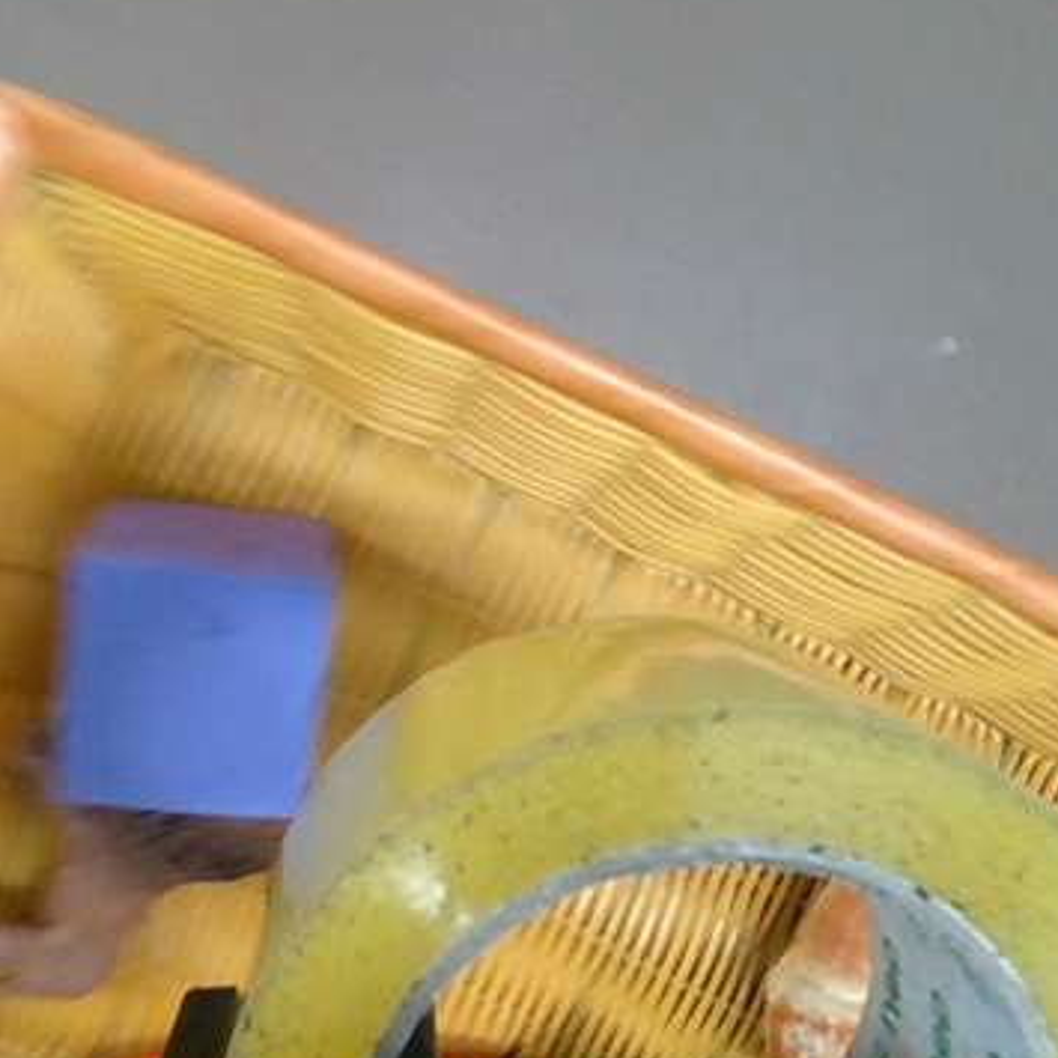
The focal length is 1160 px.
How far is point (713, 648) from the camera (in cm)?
13.5
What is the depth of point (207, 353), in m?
0.308
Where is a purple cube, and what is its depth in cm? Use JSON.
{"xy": [195, 606], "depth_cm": 26.4}
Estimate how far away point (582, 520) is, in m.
0.321
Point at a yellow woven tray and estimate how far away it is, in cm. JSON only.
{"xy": [102, 323], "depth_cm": 29.3}
